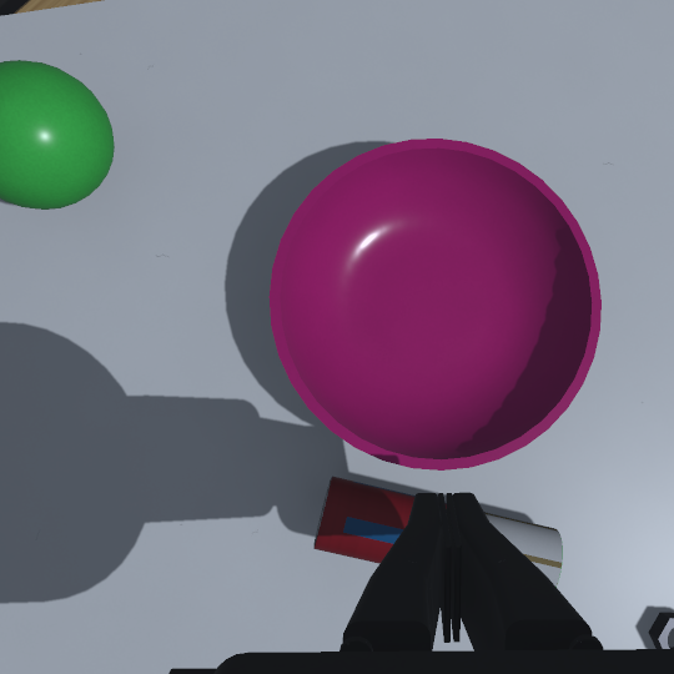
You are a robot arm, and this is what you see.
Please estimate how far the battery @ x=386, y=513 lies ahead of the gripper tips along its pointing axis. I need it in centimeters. about 2.3 centimeters
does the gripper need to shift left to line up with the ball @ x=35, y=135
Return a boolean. true
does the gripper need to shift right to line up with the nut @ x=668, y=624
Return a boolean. true
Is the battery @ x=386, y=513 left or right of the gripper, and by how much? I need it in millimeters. left by 15 millimeters
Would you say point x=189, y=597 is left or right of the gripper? left
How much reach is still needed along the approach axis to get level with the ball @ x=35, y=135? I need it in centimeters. about 2.4 centimeters
